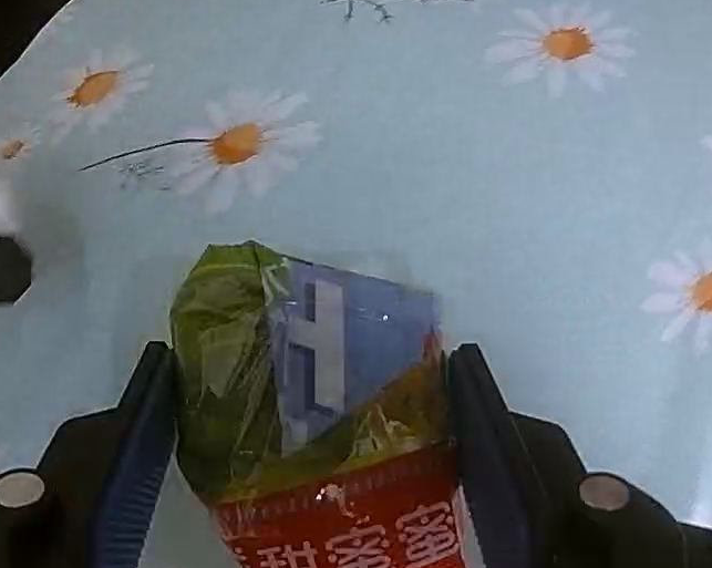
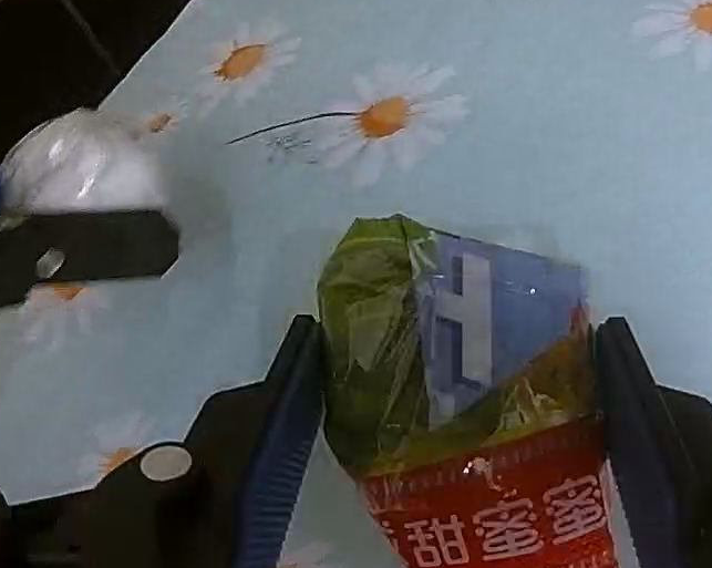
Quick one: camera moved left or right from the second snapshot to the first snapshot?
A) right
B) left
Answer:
A
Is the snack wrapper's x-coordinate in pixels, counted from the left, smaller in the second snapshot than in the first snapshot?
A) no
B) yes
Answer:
A
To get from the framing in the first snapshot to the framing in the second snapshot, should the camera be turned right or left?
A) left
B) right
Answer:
A
